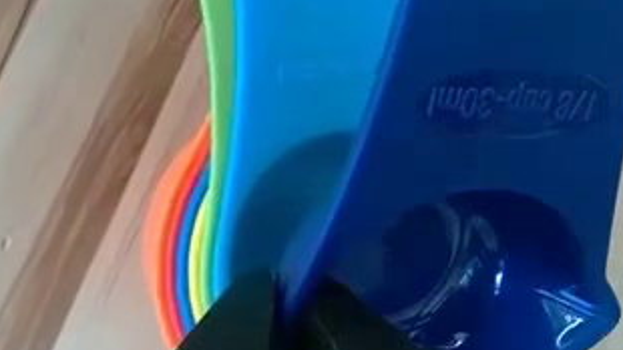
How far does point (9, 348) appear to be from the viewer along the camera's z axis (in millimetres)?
173

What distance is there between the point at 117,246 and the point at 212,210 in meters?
0.07

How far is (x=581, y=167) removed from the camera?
9.5 cm

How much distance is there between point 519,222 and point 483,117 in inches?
0.93

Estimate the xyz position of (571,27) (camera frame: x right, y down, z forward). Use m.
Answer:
(0.032, -0.018, 0.086)

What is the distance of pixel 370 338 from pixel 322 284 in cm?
1.7

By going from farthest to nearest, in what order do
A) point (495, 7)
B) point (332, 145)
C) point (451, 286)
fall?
point (332, 145) → point (451, 286) → point (495, 7)

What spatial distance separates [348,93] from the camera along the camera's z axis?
0.14 metres

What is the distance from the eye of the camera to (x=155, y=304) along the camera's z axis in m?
0.19

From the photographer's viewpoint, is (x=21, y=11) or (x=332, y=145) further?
(x=21, y=11)

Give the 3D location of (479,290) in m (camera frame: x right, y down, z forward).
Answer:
(0.027, 0.019, 0.113)

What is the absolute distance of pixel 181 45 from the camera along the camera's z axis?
0.19 metres

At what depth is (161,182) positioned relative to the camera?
7.18 inches

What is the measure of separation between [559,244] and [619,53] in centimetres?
3.0

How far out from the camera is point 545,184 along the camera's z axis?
9.5cm

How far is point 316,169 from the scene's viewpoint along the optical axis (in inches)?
5.17

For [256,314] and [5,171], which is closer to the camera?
[256,314]

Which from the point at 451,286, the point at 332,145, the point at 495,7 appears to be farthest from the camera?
the point at 332,145

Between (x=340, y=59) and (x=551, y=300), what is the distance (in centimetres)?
6.0

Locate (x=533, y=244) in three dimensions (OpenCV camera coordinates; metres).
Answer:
(0.034, 0.011, 0.107)

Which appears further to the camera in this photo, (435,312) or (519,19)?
(435,312)

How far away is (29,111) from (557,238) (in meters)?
0.14

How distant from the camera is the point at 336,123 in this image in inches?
5.24
